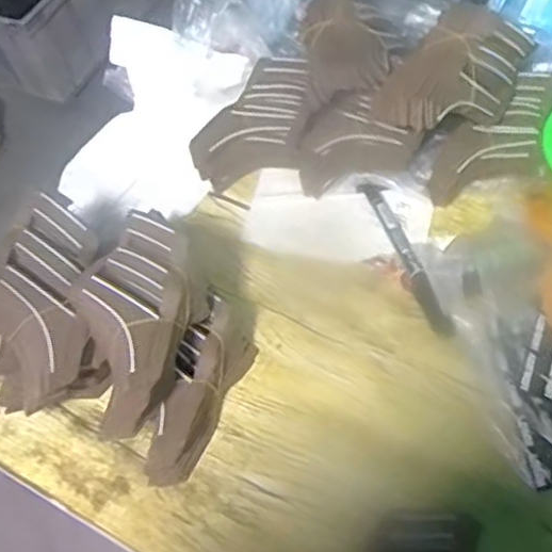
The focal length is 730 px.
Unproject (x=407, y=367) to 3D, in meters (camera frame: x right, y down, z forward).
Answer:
(0.083, 0.057, 0.450)

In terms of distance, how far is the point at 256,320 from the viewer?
1.562 feet

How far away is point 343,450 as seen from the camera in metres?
0.431

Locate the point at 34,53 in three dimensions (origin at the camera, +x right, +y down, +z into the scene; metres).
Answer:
(-0.494, -0.456, 1.542)

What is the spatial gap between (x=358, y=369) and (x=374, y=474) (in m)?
0.068

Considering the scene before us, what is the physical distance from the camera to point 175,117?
533 mm

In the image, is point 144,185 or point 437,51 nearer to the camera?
point 437,51

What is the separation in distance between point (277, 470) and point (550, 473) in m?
0.157

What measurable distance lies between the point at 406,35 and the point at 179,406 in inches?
12.11

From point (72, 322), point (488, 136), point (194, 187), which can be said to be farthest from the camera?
point (194, 187)

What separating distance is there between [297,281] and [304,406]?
9.1 cm

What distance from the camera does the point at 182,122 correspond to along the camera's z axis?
0.530 meters

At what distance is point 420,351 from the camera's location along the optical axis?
0.453 metres

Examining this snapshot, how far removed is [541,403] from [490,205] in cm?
15.2

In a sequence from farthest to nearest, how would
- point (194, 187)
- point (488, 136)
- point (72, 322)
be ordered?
point (194, 187), point (488, 136), point (72, 322)

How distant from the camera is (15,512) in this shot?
45.44 inches

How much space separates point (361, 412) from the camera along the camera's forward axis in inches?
17.38

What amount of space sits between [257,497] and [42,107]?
1.371 metres

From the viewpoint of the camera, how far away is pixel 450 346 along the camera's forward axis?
0.451m

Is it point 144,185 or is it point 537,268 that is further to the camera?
point 144,185

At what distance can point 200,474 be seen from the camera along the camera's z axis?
0.429 meters

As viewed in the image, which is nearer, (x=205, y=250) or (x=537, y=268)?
(x=537, y=268)

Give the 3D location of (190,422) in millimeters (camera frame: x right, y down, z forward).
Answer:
(-48, 84, 414)
